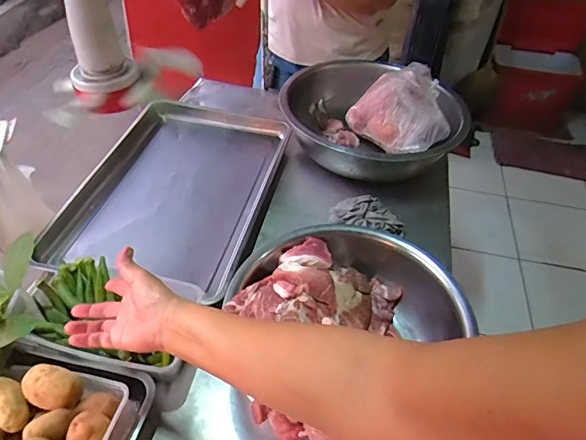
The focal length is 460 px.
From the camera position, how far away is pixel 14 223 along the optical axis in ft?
3.026

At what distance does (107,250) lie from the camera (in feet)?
2.918

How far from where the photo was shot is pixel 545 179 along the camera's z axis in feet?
7.044

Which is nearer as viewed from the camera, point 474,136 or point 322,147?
point 322,147

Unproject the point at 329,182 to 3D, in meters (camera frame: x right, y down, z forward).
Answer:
(0.085, -0.087, 1.053)

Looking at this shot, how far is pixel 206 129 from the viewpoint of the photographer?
1191 millimetres

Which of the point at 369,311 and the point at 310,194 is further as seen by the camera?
the point at 310,194

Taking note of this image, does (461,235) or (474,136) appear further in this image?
(474,136)

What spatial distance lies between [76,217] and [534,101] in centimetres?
221.0

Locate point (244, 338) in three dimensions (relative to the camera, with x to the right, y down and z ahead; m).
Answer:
(-0.047, 0.114, 0.440)

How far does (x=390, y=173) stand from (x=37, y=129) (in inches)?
64.58

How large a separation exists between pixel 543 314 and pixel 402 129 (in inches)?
46.09

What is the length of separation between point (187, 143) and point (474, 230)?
1255 millimetres

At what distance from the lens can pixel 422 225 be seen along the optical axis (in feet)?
3.122

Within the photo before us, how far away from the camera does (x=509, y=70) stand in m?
2.232

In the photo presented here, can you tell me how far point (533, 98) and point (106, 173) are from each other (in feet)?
6.905

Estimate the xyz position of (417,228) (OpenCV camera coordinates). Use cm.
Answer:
(25.8, 1.7, 94.7)

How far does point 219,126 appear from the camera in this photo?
118.9 centimetres

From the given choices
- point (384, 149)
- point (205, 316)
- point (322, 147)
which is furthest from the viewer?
point (384, 149)

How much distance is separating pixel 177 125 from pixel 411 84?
23.33 inches

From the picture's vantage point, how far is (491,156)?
87.31 inches

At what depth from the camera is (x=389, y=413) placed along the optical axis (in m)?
0.335

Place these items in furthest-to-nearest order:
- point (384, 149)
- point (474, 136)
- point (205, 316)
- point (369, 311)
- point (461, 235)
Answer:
1. point (474, 136)
2. point (461, 235)
3. point (384, 149)
4. point (369, 311)
5. point (205, 316)
